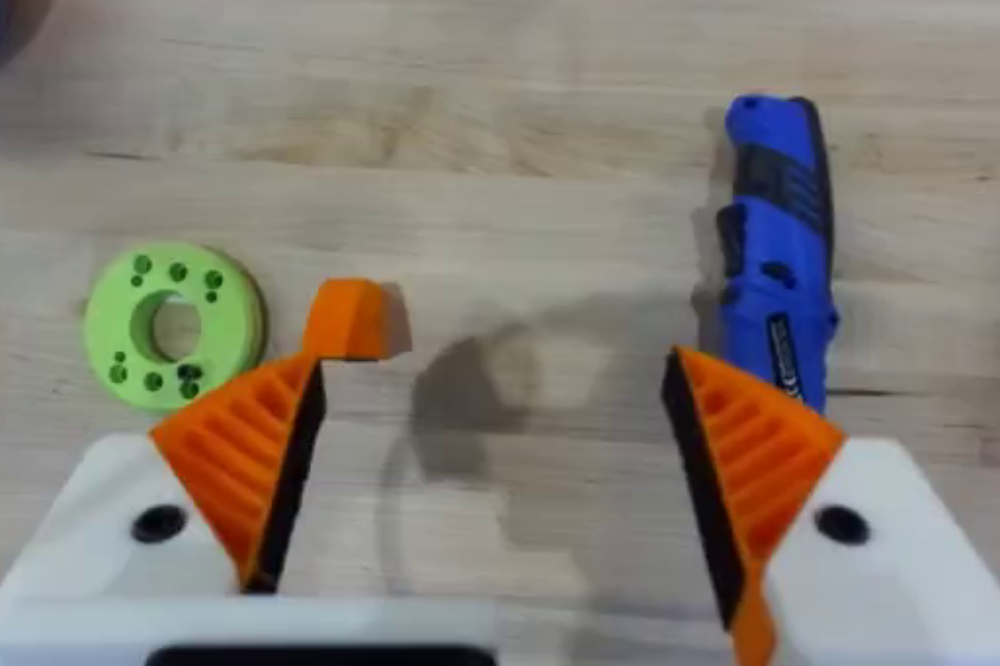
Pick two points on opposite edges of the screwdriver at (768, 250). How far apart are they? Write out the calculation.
True size ≈ 5.2 cm
Endpoints: (719, 247), (833, 256)
Size in pixels = sqrt((833 - 719)^2 + (256 - 247)^2) = 114 px
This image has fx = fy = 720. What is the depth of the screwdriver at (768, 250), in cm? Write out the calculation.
Depth = focal length * true size / size in pixels = 720 * 5.2 / 114 = 32.8 cm
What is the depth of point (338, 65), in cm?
39.0
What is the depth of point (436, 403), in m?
0.378
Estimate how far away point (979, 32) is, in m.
0.375
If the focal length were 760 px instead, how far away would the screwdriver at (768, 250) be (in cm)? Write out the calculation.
Depth = focal length * true size / size in pixels = 760 * 5.2 / 114 = 34.7 cm
